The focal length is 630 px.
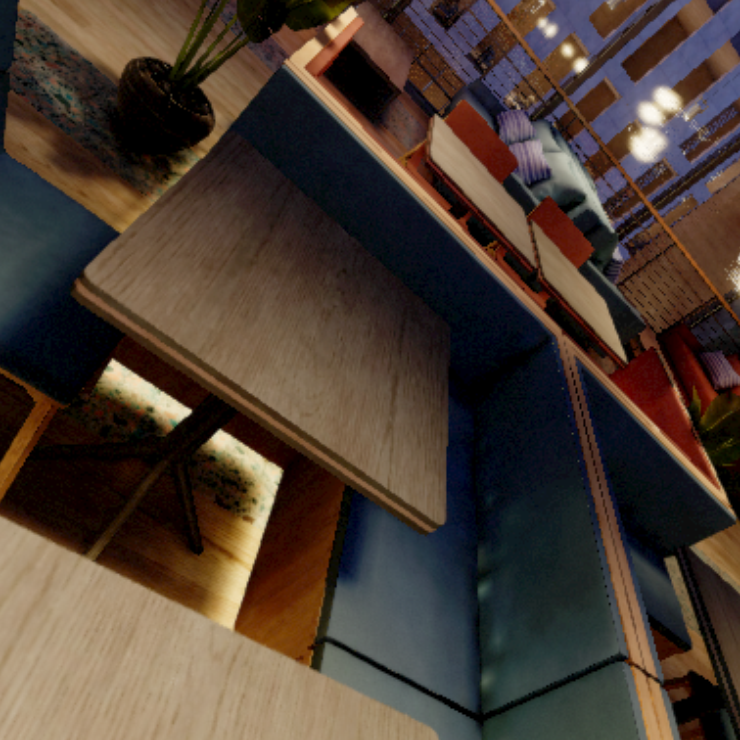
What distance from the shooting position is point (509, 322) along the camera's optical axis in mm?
2011

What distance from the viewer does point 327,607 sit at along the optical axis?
4.04 ft

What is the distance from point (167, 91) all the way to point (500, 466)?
173cm

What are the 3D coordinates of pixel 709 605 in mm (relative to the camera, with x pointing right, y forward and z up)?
(1000, 1703, -697)

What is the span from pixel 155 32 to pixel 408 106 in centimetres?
325

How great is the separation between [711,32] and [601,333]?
24.3 metres

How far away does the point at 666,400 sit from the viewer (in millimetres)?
3092

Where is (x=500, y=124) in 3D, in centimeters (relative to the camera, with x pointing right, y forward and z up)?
(128, 593, 237)

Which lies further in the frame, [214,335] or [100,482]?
[100,482]

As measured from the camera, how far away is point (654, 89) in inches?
872

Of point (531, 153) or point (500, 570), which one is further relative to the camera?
point (531, 153)

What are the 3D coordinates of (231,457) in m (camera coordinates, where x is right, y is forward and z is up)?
(-0.38, 1.90, -0.25)

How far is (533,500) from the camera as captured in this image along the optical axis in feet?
5.20

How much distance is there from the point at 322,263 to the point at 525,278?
13.2 feet

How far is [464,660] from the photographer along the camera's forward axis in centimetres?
137

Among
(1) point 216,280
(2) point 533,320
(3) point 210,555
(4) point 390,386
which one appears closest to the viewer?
(1) point 216,280

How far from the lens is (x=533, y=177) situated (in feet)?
16.0

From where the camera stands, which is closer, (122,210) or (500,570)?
(500,570)

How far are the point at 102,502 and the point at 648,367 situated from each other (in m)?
2.86

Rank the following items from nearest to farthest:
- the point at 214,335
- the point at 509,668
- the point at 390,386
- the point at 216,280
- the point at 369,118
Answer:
the point at 214,335 → the point at 216,280 → the point at 390,386 → the point at 509,668 → the point at 369,118

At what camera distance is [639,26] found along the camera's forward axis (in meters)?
6.83

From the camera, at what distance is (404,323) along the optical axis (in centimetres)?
137

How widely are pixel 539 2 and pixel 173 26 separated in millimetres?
29163
